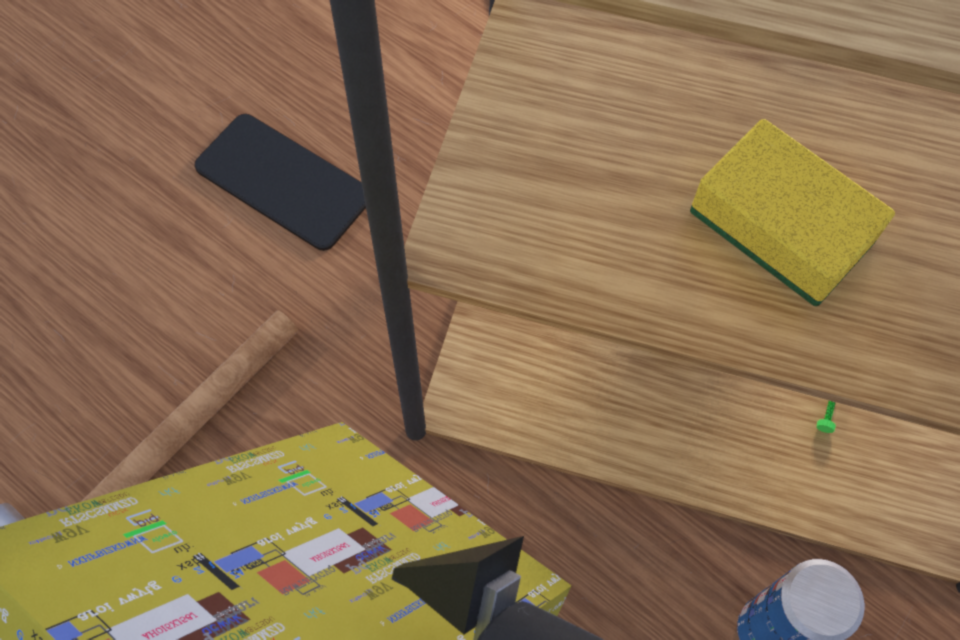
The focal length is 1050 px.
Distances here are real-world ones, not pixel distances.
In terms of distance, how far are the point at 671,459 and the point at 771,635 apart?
0.553 ft

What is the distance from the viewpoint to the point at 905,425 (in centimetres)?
85.8

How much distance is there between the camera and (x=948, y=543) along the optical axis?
818 millimetres

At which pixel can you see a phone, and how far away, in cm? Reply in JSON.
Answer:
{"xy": [283, 181], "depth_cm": 95.3}

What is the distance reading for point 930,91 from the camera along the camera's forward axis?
671 millimetres

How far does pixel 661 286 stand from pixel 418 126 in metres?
0.442

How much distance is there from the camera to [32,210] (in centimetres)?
94.8

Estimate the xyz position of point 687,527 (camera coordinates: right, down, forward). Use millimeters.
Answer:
(164, 164, 831)

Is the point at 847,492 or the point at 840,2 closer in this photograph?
the point at 840,2

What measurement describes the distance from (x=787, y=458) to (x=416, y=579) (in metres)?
0.514

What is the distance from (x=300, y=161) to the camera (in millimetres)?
962

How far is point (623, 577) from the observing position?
81.4 centimetres

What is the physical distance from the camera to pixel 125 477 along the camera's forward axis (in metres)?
0.819

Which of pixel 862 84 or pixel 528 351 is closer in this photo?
pixel 862 84

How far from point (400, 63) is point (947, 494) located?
61.9cm

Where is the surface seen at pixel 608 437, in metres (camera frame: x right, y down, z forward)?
(0.104, 0.095, 0.852)

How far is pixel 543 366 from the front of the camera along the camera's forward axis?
0.878 meters

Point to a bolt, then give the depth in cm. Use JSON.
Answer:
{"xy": [827, 422], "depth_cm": 84.4}

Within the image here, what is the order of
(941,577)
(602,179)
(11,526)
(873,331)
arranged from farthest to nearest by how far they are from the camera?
(941,577)
(602,179)
(873,331)
(11,526)
